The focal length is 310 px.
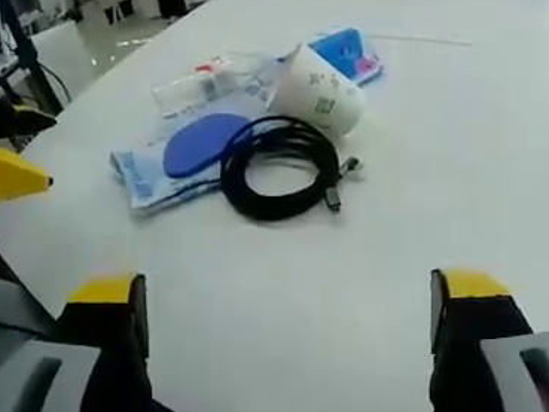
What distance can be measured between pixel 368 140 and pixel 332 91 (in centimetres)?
6.6

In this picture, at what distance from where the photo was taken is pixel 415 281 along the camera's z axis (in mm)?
207

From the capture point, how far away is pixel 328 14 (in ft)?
1.846

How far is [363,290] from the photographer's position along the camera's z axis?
0.699ft

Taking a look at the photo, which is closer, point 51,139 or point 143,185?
point 143,185

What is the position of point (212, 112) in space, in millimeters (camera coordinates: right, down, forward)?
(-78, -113, 369)

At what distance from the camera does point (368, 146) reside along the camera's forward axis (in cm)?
30.0

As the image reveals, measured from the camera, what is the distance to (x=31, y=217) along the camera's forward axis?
1.077 feet

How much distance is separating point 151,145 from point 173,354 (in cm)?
24.4

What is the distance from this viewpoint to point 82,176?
0.361 metres

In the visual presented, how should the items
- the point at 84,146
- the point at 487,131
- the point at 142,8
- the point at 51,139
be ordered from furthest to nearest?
1. the point at 142,8
2. the point at 51,139
3. the point at 84,146
4. the point at 487,131

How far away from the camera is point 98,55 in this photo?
3.104 metres

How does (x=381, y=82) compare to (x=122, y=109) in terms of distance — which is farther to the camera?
(x=122, y=109)

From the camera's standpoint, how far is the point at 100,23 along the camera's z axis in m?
4.060

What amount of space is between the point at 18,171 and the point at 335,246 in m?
0.219

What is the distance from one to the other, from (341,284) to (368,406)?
92 mm

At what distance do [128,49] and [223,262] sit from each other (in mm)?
3579

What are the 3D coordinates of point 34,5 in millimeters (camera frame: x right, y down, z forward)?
(-4009, -2959, 3209)

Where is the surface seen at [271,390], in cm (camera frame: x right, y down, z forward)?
(-0.3, 12.2, 18.1)

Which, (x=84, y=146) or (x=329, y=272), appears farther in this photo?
(x=84, y=146)

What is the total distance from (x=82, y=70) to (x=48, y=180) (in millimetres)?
2127

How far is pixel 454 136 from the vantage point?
282 millimetres

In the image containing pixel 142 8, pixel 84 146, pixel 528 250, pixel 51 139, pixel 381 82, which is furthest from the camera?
pixel 142 8
